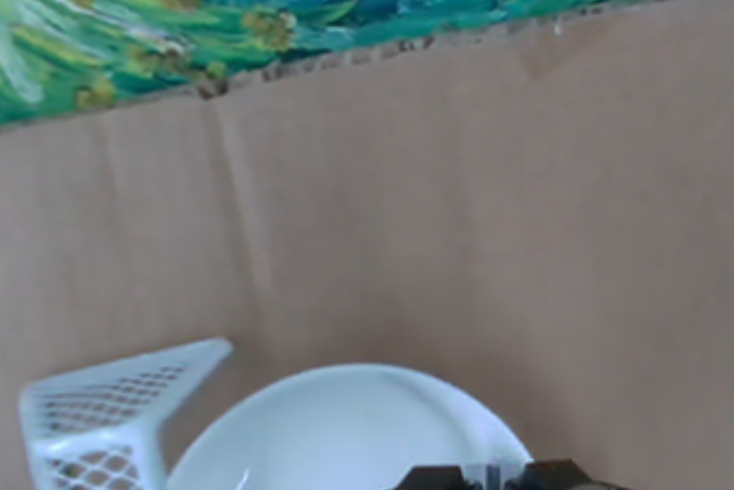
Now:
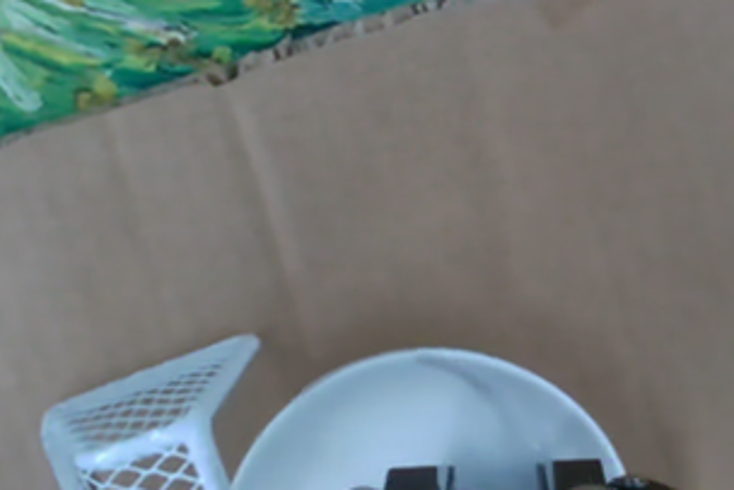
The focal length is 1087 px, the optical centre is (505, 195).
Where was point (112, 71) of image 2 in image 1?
[112, 73]
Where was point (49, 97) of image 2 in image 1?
[51, 92]
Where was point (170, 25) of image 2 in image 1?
[169, 35]
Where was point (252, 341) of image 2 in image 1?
[224, 345]
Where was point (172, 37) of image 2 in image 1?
[171, 47]
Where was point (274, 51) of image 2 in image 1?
[263, 72]
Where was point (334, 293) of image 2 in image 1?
[298, 309]
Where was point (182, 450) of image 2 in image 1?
[127, 451]
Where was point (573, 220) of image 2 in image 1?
[534, 267]
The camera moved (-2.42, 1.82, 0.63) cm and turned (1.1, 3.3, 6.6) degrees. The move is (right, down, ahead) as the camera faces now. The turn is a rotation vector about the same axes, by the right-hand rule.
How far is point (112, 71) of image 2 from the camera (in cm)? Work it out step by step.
Match in image 1: (112, 73)
Lens distortion: small
Without the rotation = (112, 73) rotated by (-1.1, -3.3, -6.6) degrees = (30, 142)
Parallax in x = 30 - 112 = -82 px
Pixels from centre = 30 - 505 = -475 px
Depth = (focal length · move right - pixels from centre · move ahead) / parallax = (1087 · (-2.42) - (-475) · 0.63) / (-82) = (-2630.54 - (-299.25)) / (-82) = -2331.29 / (-82) = 28.4 cm
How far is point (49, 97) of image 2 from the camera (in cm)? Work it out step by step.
Match in image 1: (51, 92)
Lens distortion: small
Without the rotation = (51, 92) rotated by (-1.1, -3.3, -6.6) degrees = (-32, 168)
Parallax in x = -32 - 49 = -81 px
Pixels from centre = -32 - 505 = -537 px
Depth = (focal length · move right - pixels from centre · move ahead) / parallax = (1087 · (-2.42) - (-537) · 0.63) / (-81) = (-2630.54 - (-338.31)) / (-81) = -2292.23 / (-81) = 28.3 cm
